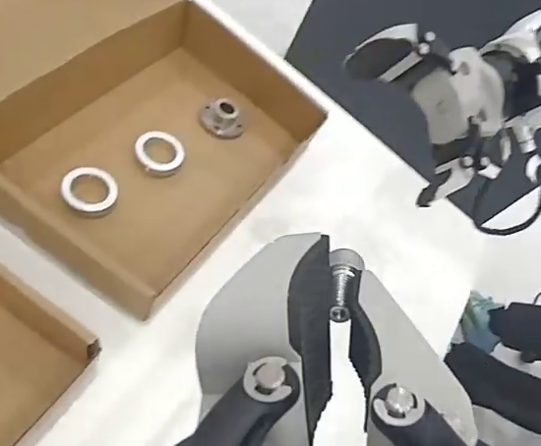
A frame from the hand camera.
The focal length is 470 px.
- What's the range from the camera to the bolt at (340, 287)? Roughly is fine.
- About 0.13 meters from the camera.
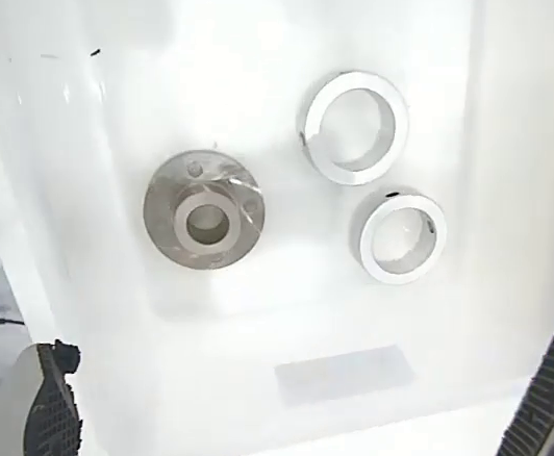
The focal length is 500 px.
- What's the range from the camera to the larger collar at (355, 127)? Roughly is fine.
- About 0.25 meters from the camera.
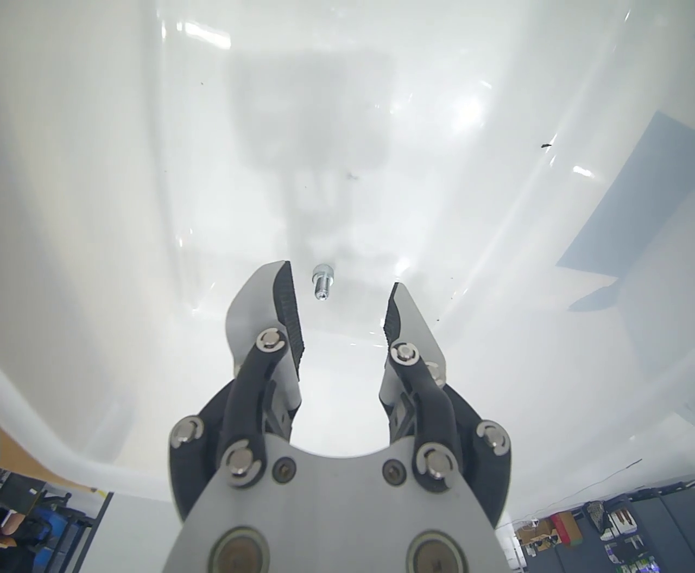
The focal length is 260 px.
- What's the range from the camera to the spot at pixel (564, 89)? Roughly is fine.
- About 0.10 meters from the camera.
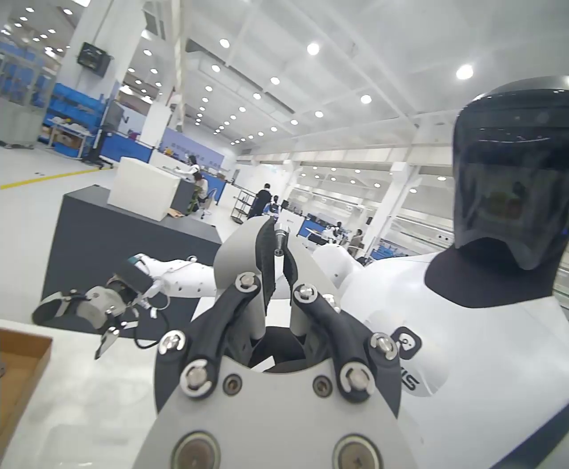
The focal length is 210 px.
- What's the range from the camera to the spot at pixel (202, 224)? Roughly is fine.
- About 1.40 meters from the camera.
